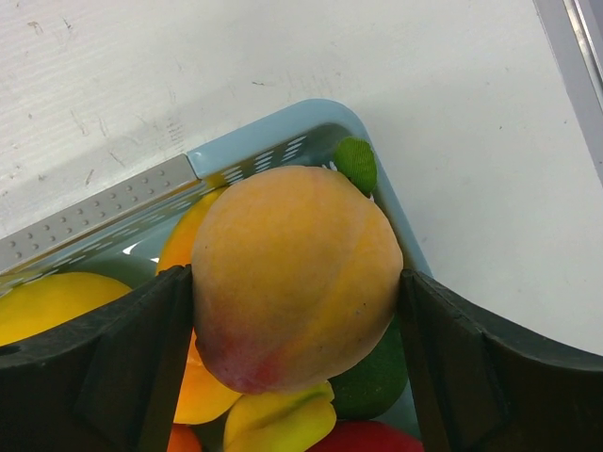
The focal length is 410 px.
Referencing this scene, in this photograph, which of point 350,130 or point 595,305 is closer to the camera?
point 350,130

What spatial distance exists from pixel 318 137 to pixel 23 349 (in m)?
0.13

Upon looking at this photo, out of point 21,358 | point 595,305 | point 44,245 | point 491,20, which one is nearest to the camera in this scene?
point 21,358

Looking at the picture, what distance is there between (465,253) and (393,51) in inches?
5.20

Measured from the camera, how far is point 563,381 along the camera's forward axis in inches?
2.15

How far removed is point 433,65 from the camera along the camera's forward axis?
0.807ft

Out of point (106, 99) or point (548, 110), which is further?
point (548, 110)

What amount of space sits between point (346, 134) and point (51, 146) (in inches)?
6.41

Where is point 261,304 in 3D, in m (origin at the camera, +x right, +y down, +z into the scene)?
(-0.011, 0.022, 0.117)

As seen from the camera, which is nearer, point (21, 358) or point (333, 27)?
point (21, 358)

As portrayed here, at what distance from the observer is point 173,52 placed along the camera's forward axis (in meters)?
0.22

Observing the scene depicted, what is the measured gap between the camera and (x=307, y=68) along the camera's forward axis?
0.772 feet

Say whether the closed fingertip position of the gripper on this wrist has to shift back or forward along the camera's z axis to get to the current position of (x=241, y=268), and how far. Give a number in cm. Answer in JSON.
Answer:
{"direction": "back", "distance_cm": 3.0}

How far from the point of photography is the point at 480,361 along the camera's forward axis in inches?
3.13

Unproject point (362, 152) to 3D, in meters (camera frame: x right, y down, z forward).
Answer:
(0.020, -0.025, 0.137)

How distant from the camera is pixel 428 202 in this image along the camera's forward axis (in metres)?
0.25

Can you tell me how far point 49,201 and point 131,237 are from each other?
49 millimetres

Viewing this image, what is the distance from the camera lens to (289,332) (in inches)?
4.65

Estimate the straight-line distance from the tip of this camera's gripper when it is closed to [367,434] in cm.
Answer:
8.9

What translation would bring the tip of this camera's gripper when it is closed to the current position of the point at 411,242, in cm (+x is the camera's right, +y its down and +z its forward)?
(4.6, -1.1, 1.6)

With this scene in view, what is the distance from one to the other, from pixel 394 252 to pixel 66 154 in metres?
0.18

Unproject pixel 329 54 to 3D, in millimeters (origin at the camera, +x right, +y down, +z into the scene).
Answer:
(16, -100, 237)

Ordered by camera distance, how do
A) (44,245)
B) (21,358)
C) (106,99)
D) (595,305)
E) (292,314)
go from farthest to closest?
(595,305)
(106,99)
(44,245)
(292,314)
(21,358)

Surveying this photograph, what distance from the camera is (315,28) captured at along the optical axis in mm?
235

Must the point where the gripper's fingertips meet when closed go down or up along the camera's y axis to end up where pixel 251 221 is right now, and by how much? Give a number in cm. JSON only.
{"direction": "up", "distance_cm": 1.9}

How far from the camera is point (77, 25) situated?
21.6 centimetres

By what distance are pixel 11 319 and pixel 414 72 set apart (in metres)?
0.24
